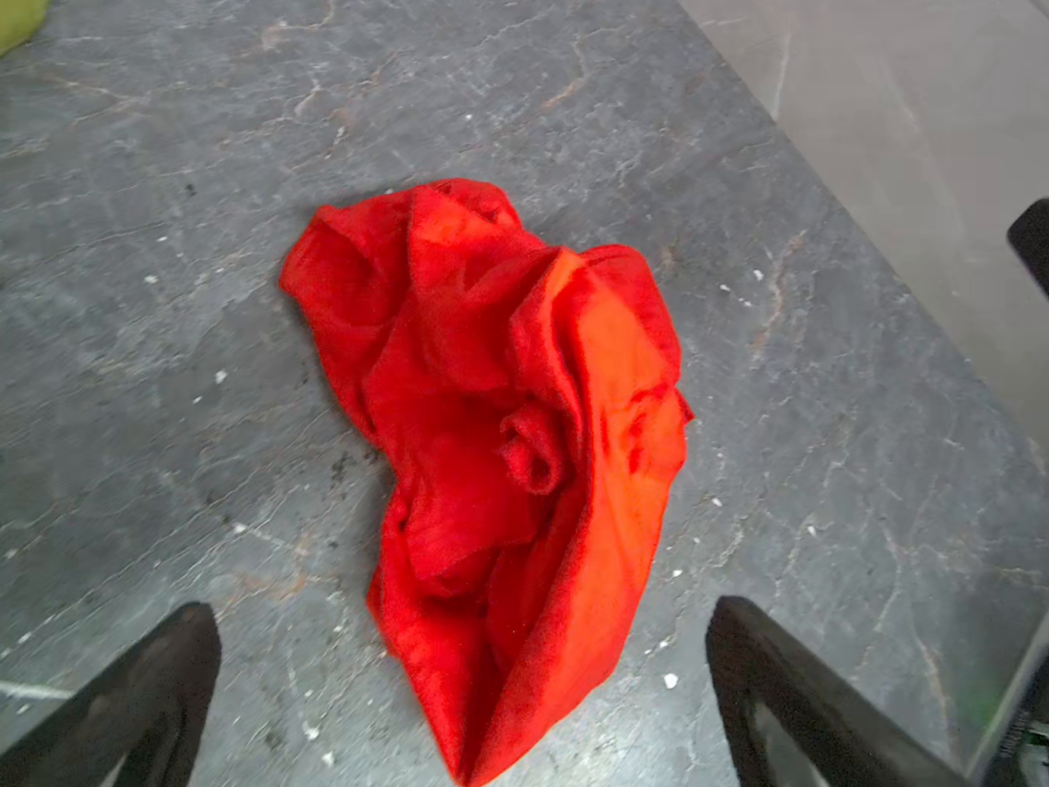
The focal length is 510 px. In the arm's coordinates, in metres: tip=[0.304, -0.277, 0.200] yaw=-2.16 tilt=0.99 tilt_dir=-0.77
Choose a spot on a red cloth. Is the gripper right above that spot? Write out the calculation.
Red cloth: at (438, 348)
Going straight down, the gripper lands at: (358, 648)
Gap right in the image ~ 0.018 m
Gap up in the image ~ 0.114 m
Image right, in the arm's axes = (cos(yaw), sin(yaw)) = (cos(-2.16), sin(-2.16)) = (-0.556, -0.831)
Image up, in the arm's axes = (-sin(yaw), cos(yaw)) = (0.831, -0.556)
Move = gap right * image right + gap up * image up = 0.018 * (-0.556, -0.831) + 0.114 * (0.831, -0.556) = (0.085, -0.078) m
Target = tip + move = (0.304, -0.277) + (0.085, -0.078) = (0.389, -0.355) m
Distance to move = sqrt(0.085**2 + (-0.078)**2) = 0.115 m
Lined up (within 0.02 m)? 0.115 >= 0.02, so no
